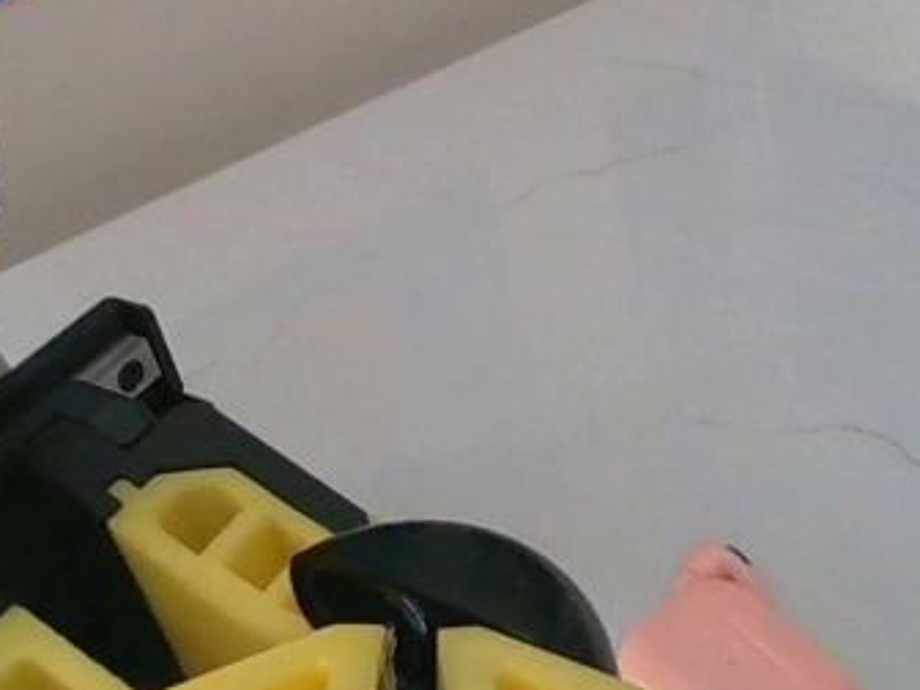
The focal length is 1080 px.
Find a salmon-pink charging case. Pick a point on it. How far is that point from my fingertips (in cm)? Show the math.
Where the fingertips would meet: at (412, 677), depth ≈ 9.4 cm
Salmon-pink charging case: at (716, 650), depth ≈ 27.9 cm
Forward = object depth − fingertip depth = 27.9 − 9.4 = 18.5 cm
Right of the fingertips ≈ 8.2 cm
Down from the fingertips ≈ 5.9 cm
Distance = √(forward² + right² + down²) = √(18.5² + 8.2² + 5.9²) = 21.1 cm
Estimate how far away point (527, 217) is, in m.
0.51
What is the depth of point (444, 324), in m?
0.46
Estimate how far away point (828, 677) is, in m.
0.27
